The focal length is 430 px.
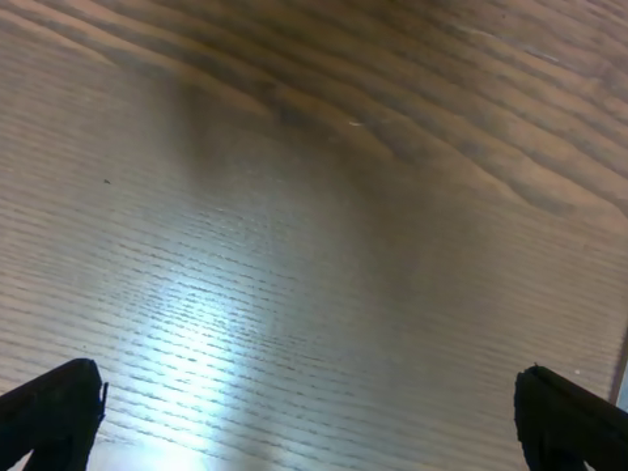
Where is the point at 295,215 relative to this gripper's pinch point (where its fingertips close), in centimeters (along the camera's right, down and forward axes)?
(-0.8, -4.4, 11.6)

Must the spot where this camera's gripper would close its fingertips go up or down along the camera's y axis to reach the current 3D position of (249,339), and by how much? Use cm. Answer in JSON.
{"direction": "down", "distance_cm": 2.0}

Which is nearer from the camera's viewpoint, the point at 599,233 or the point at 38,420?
the point at 38,420

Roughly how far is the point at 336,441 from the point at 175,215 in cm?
15.1

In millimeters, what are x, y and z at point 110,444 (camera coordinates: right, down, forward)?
(-107, 110, 220)

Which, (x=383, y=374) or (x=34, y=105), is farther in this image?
(x=383, y=374)

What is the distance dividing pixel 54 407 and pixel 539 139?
23.3cm

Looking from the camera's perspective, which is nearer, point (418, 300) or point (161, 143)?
point (161, 143)

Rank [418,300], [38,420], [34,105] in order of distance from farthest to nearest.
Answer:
[418,300]
[34,105]
[38,420]

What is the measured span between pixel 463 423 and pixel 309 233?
0.474 ft

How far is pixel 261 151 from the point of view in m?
0.204

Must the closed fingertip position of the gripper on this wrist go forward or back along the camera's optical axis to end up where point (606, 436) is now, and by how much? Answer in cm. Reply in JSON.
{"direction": "back", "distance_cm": 2.8}

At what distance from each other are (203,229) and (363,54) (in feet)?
0.373

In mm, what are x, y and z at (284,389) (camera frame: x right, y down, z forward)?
(-16, 82, 227)

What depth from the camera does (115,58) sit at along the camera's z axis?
0.189m

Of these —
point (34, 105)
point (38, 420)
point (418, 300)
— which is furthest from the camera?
point (418, 300)

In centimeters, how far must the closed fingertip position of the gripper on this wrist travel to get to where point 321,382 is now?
14.1

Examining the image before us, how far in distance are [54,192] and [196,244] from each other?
0.226 feet

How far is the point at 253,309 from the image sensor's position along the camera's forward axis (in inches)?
8.54

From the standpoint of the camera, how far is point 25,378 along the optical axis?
0.208 meters

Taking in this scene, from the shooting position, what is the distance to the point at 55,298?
0.668 feet

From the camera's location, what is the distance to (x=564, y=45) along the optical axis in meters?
0.213

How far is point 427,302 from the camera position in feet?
0.749

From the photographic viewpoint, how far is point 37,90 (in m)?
0.187

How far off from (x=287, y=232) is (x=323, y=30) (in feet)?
0.317

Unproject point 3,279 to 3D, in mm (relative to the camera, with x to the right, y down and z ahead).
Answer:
(-148, 21, 199)

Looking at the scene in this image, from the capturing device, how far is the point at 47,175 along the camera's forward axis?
0.635 ft
